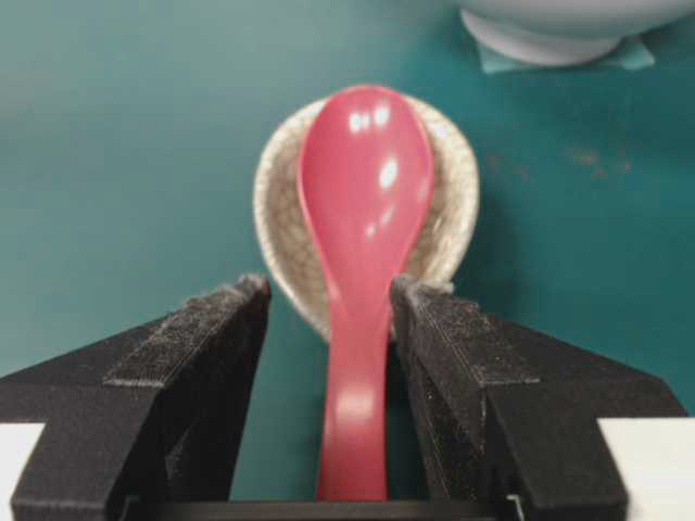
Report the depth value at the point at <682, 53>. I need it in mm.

approximately 282 mm

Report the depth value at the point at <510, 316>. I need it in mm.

approximately 206 mm

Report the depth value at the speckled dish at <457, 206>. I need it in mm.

approximately 201 mm

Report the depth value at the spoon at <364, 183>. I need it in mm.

approximately 204 mm

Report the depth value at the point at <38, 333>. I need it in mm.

approximately 205 mm

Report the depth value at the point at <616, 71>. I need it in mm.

approximately 275 mm

